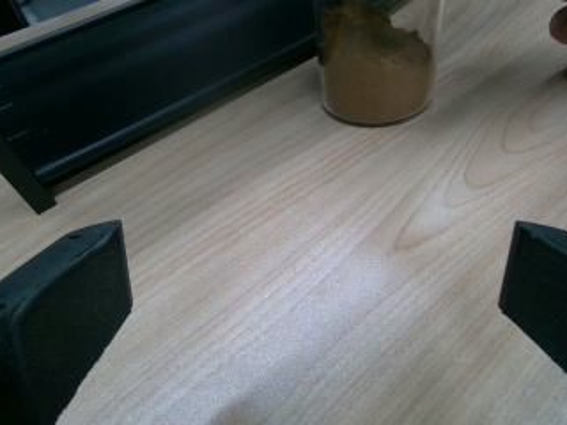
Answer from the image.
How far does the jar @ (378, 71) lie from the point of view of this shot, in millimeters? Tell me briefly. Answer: The jar @ (378, 71) is at a depth of 236 mm.
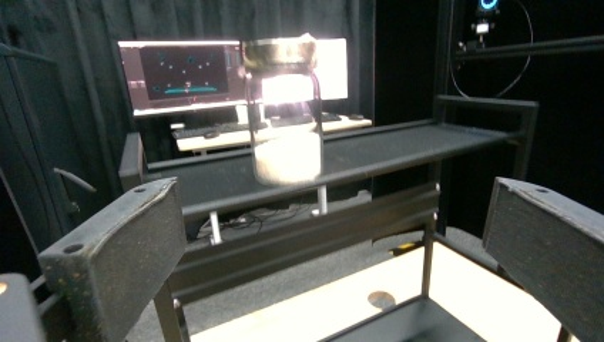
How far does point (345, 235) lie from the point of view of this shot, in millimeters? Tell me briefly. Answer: Point (345, 235) is at a depth of 343 mm.
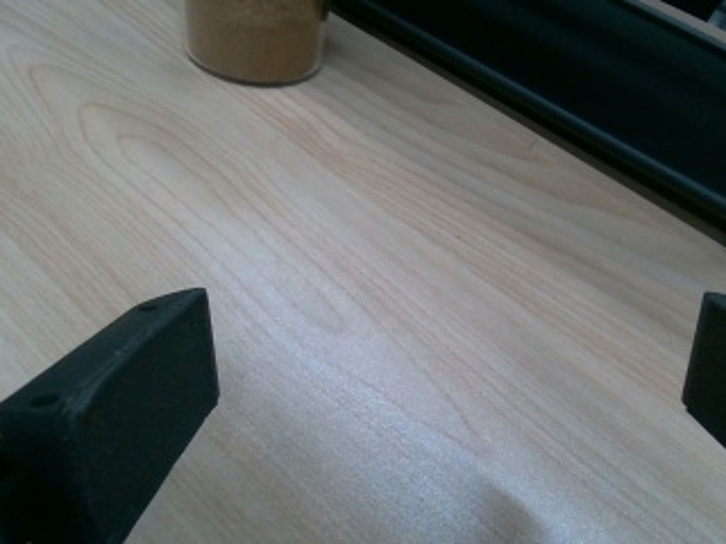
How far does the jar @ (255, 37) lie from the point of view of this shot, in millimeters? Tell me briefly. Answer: The jar @ (255, 37) is at a depth of 135 mm.
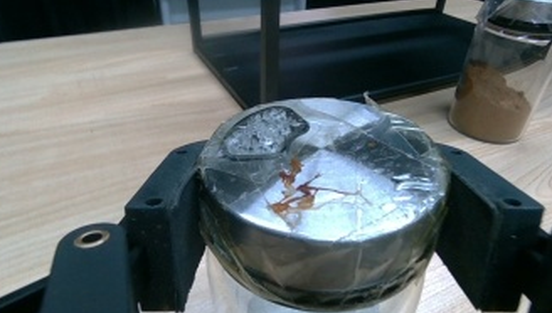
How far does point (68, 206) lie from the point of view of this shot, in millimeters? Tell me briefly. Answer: Point (68, 206) is at a depth of 234 mm.
